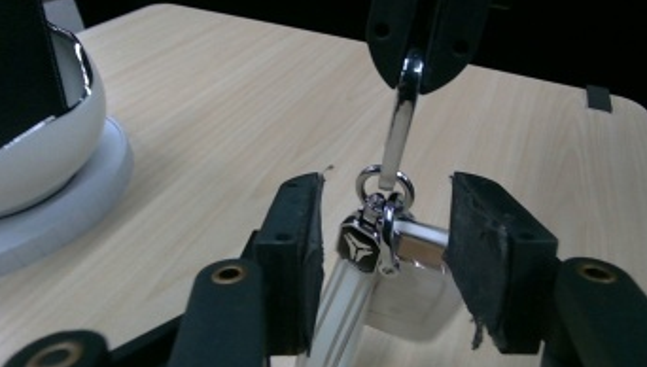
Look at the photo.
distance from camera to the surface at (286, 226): 3.2in
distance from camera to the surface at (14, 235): 9.1in
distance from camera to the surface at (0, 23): 8.9in
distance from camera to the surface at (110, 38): 18.6in
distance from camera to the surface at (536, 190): 10.8in
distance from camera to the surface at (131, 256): 9.4in
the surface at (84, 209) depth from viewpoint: 9.9in
